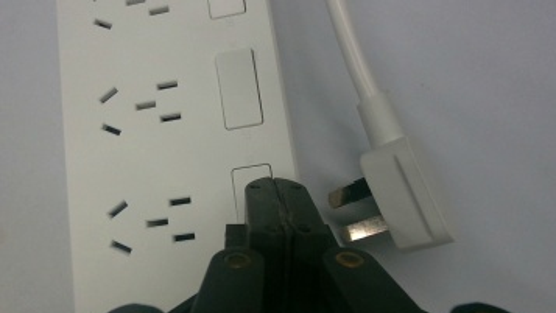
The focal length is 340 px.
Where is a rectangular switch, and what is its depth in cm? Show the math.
Position in the image: (234, 63)
Edges: (233, 51), (244, 125)
Apparent size = sqrt((244 - 233)**2 + (125 - 51)**2) = 75 px
Physical size ~ 2.9 cm
Distance from the camera = focal length * physical size / apparent size = 340 * 2.9 / 75 = 13.1 cm
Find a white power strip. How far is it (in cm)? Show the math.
Position in the image: (178, 125)
Edges: (68, 169), (292, 156)
Apparent size = sqrt((292 - 68)**2 + (169 - 156)**2) = 224 px
Physical size ~ 8.4 cm
Distance from the camera = focal length * physical size / apparent size = 340 * 8.4 / 224 = 12.8 cm
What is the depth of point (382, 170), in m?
0.102
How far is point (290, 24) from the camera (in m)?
0.149
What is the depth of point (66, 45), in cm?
13.6
